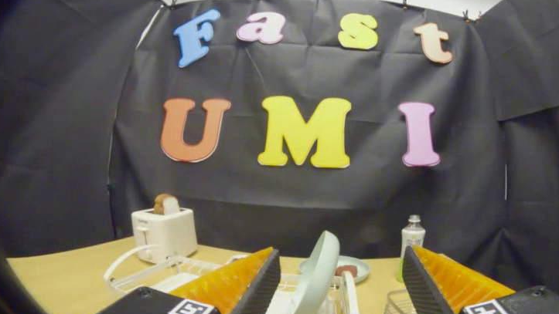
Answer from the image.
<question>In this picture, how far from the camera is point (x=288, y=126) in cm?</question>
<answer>About 97.3cm from the camera.</answer>
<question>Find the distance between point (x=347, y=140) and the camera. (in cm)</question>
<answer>Point (x=347, y=140) sits about 93.5cm away.</answer>
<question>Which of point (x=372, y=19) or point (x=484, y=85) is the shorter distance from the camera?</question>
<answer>That would be point (x=484, y=85).</answer>
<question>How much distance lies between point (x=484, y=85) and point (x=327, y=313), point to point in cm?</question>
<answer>About 120.3cm.</answer>
